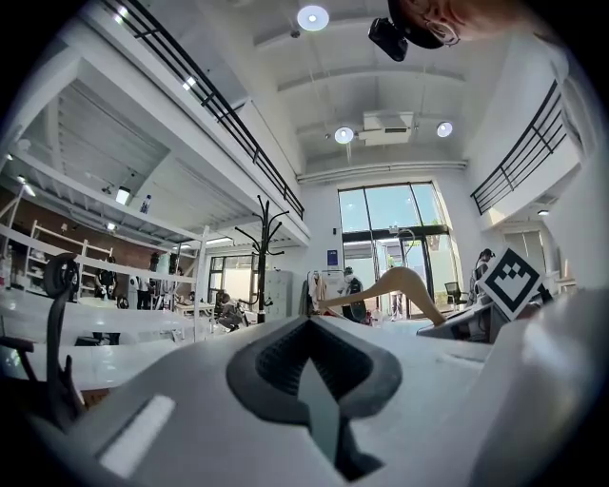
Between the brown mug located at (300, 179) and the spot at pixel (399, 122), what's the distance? I can't find the brown mug in this picture.
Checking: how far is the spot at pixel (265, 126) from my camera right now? 2.86 m
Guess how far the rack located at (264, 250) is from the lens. 0.89 m
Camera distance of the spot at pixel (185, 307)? 2.54 m
